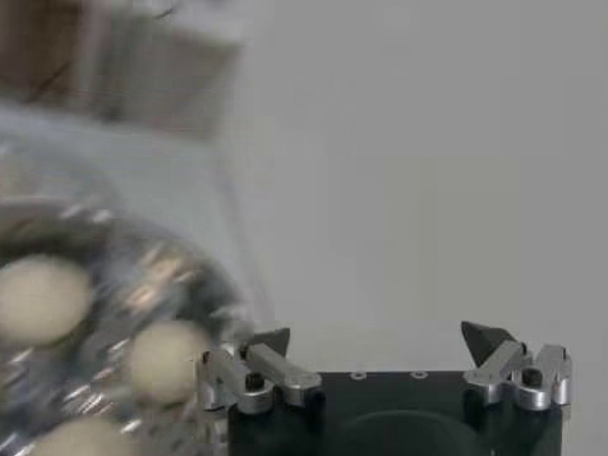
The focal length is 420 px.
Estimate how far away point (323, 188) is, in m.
0.595
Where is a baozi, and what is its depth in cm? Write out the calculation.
Position in the image: (35, 302)
Endpoints: (17, 261), (56, 340)
Span in the image = √((56 - 17)² + (340 - 261)²) = 88 px
True span ≈ 7.5 cm
Distance = focal length · true span / span in the image = 420 · 7.5 / 88 = 35.8 cm
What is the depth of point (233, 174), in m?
0.806
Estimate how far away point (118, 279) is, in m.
0.439
